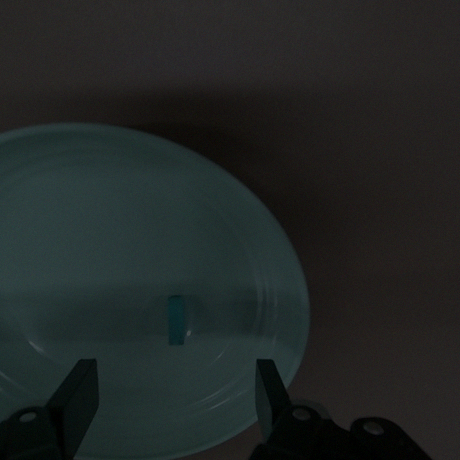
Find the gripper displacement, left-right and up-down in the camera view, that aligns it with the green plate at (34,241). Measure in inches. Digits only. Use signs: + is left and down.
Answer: [+2.8, -2.2]
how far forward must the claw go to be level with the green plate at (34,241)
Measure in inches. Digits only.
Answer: 0.9
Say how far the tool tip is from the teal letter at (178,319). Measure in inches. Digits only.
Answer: 1.3
